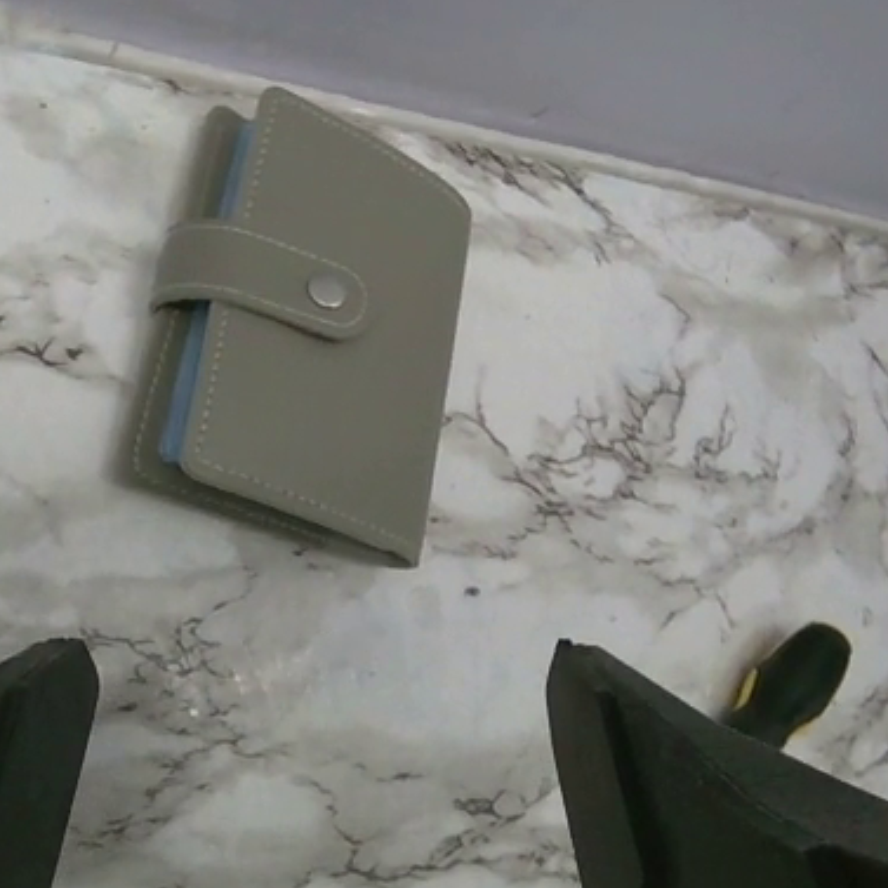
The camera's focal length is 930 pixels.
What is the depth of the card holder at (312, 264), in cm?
23.5
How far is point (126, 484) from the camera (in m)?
0.216
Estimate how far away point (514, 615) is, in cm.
27.1
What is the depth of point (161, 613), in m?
0.216
